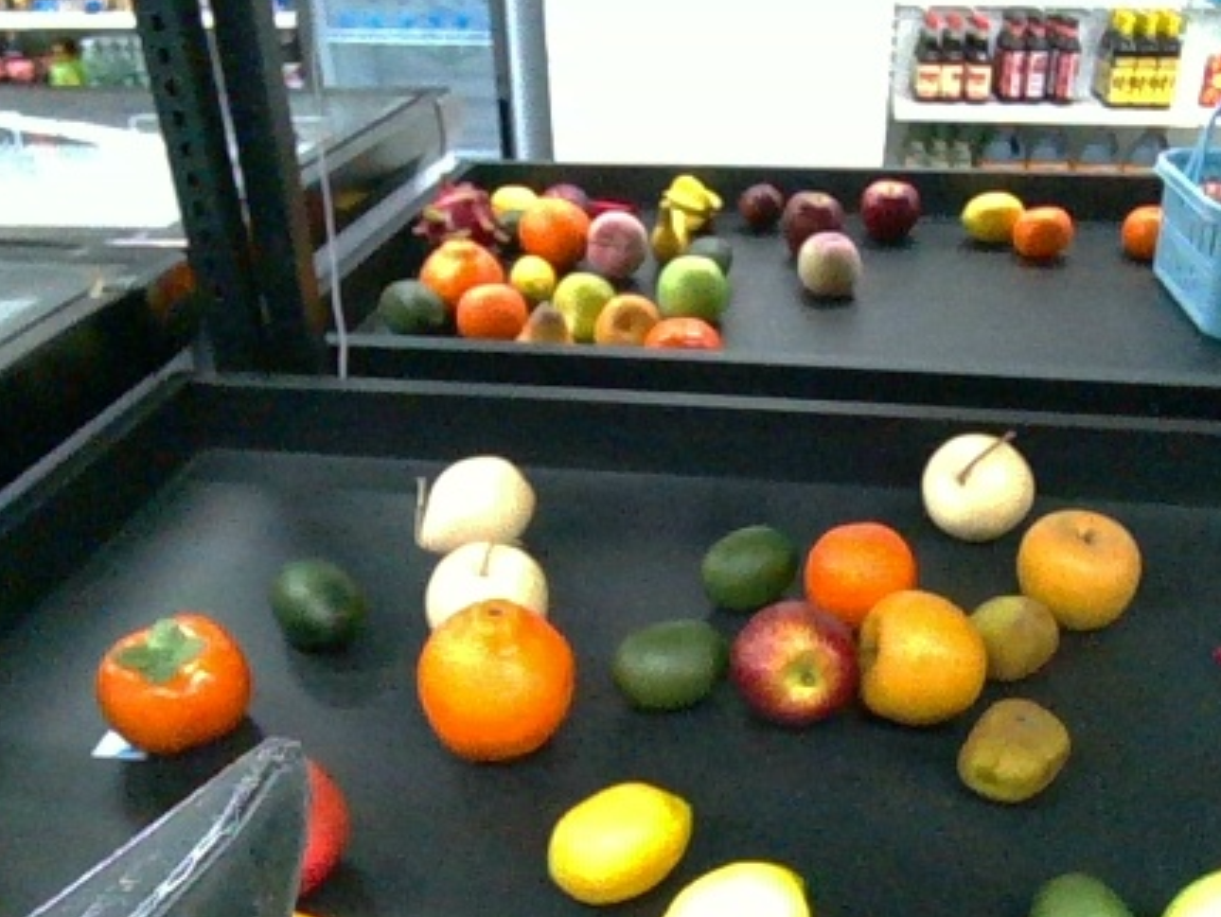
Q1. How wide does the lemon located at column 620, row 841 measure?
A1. roughly 3.0 inches

